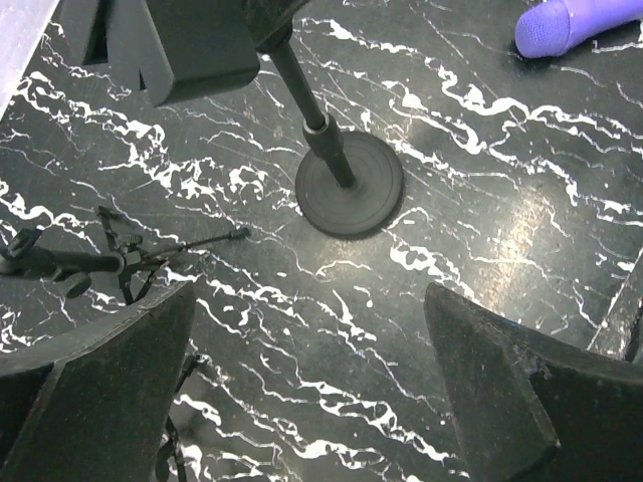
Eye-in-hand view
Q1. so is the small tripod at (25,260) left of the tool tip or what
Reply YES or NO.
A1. YES

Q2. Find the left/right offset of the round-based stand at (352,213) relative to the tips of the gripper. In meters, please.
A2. Right: 0.039 m

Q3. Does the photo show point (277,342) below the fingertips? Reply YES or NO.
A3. YES

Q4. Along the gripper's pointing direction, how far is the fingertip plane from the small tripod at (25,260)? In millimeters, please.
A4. ~71 mm

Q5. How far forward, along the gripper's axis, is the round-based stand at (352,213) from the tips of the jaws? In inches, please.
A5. ~7.6 in

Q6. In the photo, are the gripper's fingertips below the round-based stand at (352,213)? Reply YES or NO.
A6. YES

